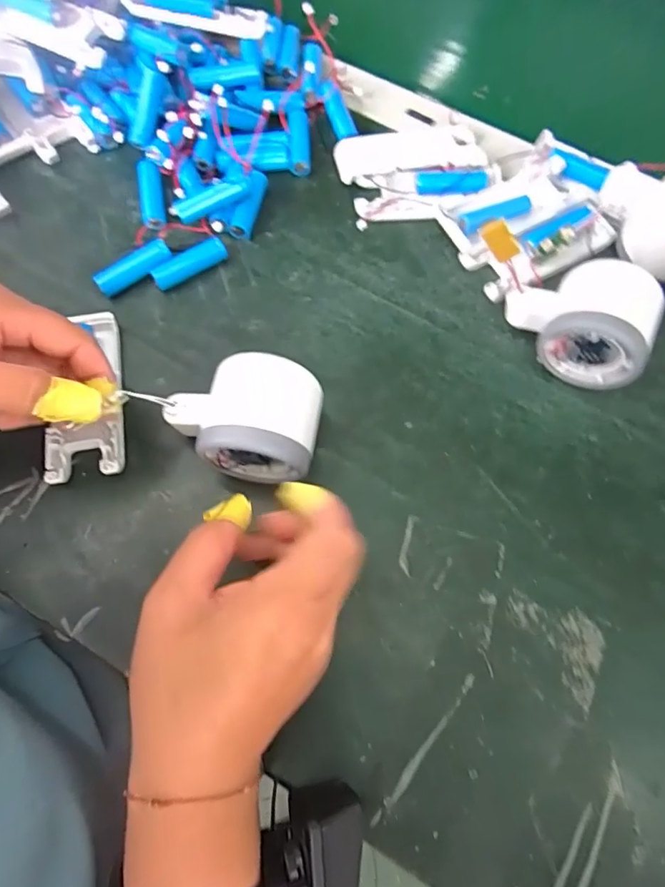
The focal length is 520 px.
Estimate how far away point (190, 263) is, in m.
0.338
